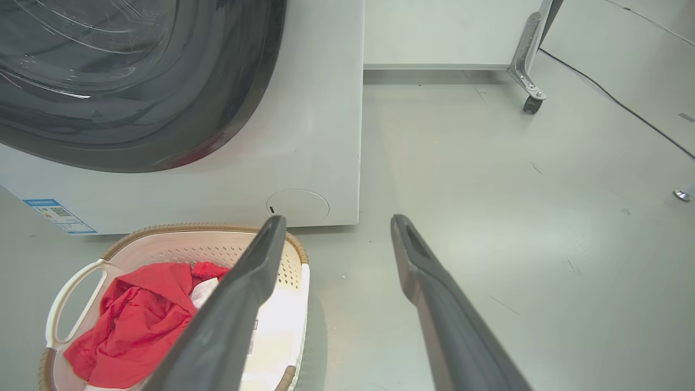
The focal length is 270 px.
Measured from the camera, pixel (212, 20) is 25.5 centimeters away.
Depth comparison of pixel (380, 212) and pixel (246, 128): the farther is pixel (380, 212).
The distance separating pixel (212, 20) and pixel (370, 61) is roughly 69.8 centimeters.
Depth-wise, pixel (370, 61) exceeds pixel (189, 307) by 49.9 centimeters.
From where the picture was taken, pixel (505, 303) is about 45.7 centimeters away.
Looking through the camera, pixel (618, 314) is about 43.5 centimeters away.
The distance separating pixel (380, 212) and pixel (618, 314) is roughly 45.9 centimeters.
